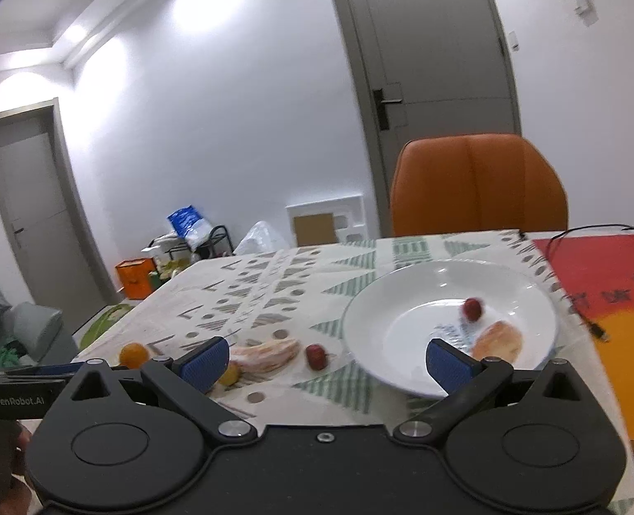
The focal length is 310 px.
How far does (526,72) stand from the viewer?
3.408 ft

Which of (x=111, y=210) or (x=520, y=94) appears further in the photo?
(x=111, y=210)

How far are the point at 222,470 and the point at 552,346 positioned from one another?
24.6 centimetres

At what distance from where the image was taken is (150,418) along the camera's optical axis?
0.053 m

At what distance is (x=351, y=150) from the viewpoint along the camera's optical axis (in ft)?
5.387

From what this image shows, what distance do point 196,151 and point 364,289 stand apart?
6.332 ft

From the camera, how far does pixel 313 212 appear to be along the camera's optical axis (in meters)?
1.812

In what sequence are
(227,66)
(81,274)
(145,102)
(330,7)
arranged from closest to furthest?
(330,7)
(227,66)
(145,102)
(81,274)

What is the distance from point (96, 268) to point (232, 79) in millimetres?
2037

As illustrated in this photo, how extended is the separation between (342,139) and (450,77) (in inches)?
27.92

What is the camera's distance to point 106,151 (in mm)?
2065

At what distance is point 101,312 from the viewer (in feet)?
7.753

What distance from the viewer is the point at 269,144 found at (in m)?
1.746

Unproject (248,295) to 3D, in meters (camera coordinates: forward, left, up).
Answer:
(0.464, 0.106, -0.058)

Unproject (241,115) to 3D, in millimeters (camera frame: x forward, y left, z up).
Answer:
(1707, 464, 870)

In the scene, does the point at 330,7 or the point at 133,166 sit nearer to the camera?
the point at 330,7

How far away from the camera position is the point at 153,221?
87.21 inches

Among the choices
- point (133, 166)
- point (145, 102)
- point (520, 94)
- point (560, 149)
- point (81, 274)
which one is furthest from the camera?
point (81, 274)

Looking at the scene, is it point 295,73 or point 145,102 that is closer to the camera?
point 295,73

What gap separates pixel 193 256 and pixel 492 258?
196.9 cm

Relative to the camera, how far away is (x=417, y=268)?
1.150 ft

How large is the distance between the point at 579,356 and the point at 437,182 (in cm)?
58.3

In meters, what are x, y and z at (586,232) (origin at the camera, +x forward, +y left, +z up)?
(0.407, -0.498, 0.052)
